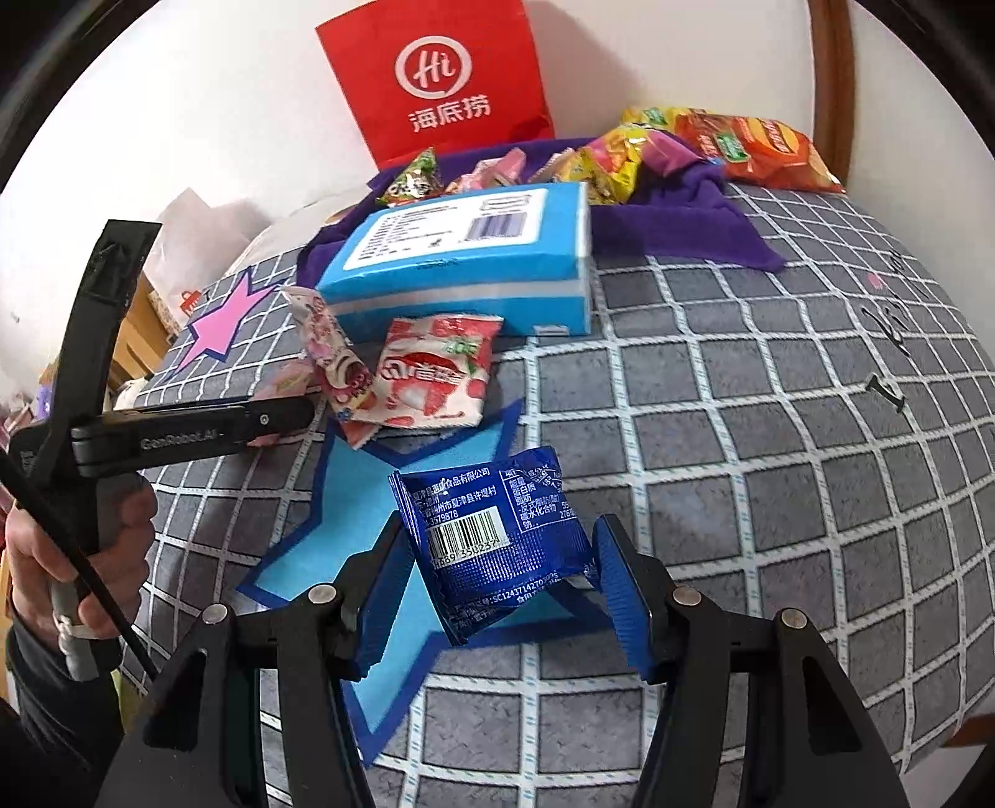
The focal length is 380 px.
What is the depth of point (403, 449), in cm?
18.3
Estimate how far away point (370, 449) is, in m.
0.187
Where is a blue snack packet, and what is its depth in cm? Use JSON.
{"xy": [498, 547], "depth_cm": 10.0}
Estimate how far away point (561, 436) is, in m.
0.168
